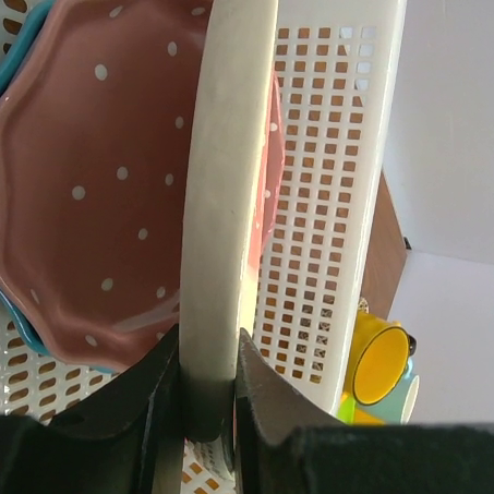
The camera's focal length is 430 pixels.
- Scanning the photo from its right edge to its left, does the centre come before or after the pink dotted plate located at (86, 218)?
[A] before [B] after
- A
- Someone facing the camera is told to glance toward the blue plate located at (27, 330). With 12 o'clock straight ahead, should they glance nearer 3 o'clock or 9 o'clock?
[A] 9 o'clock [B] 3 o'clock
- B
